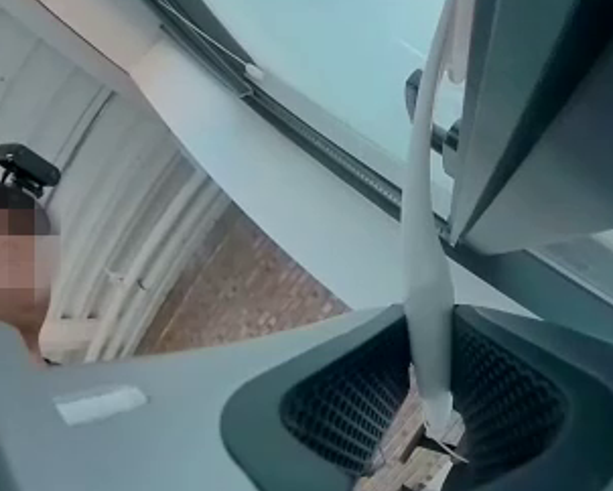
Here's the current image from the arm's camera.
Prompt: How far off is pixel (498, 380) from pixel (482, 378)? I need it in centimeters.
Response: 0.9cm.

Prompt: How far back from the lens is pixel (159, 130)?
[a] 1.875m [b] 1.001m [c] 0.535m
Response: [a] 1.875m

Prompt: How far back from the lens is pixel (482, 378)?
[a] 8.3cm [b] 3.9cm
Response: [a] 8.3cm

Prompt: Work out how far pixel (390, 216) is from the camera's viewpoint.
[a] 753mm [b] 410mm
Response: [a] 753mm

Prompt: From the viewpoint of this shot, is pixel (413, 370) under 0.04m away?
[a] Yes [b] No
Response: [b] No

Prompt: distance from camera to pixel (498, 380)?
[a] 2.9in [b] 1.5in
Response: [a] 2.9in

